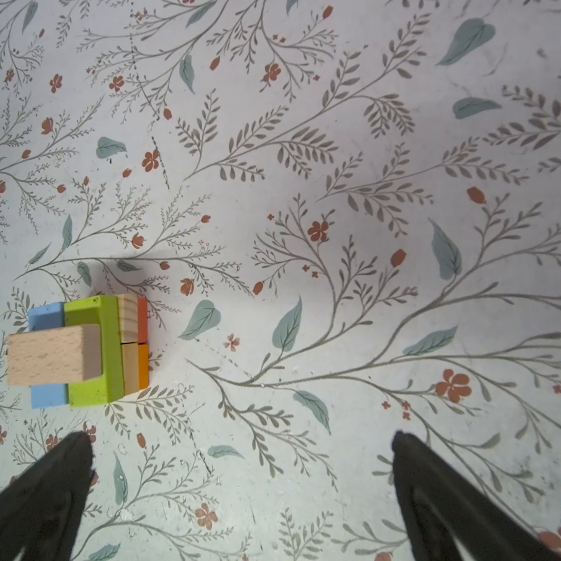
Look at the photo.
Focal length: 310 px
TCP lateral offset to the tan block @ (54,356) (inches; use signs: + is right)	-4.2
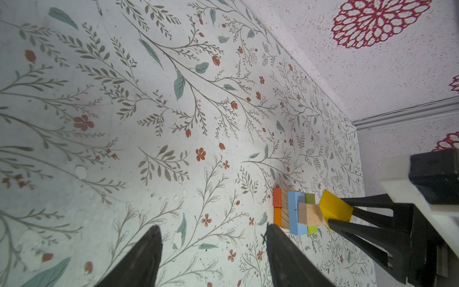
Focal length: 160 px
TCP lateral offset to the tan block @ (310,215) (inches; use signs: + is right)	5.8
